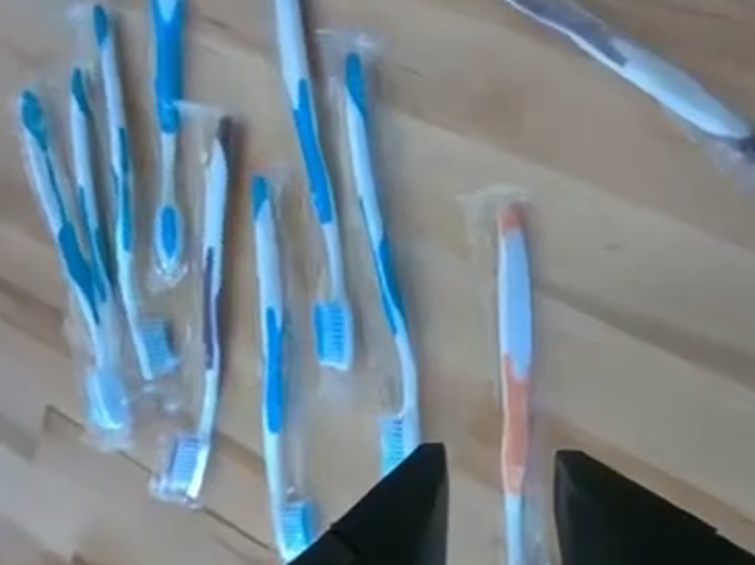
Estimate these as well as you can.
axial distance tip to the orange toothbrush at x=516, y=396:
173 mm
the orange toothbrush at x=516, y=396 horizontal offset from tool tip:
22 mm to the right
